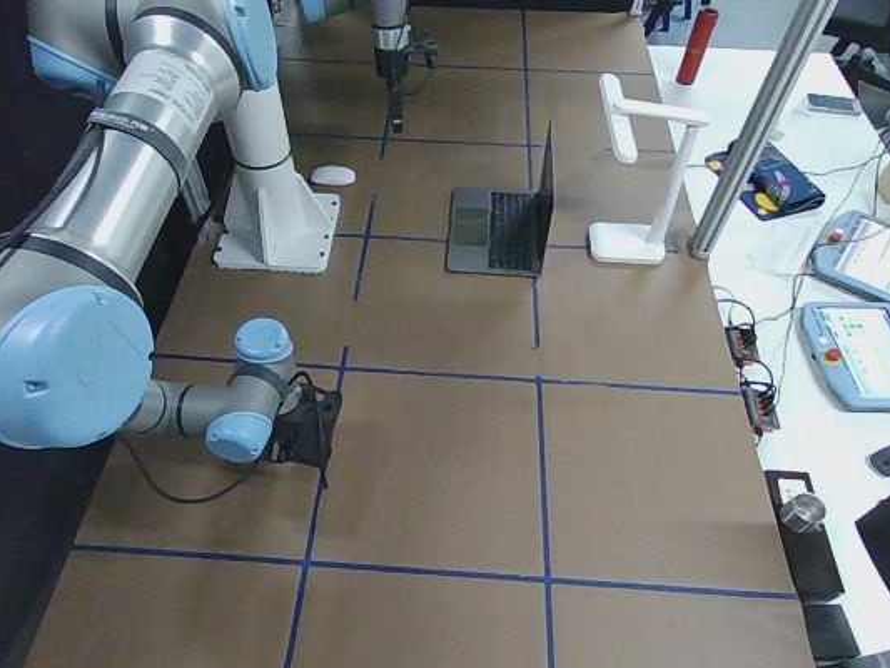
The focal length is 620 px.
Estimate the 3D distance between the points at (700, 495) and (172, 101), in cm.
99.9
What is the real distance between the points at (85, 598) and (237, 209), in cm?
88.5
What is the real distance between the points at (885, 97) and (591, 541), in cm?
383.5
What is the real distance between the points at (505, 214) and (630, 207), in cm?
32.2
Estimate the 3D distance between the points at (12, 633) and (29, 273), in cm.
91.1
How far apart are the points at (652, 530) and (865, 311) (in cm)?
87.7
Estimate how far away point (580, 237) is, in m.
1.483
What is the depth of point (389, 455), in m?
1.145
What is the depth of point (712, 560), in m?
1.028
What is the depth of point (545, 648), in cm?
94.5
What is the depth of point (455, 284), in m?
1.386
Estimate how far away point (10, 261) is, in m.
0.426
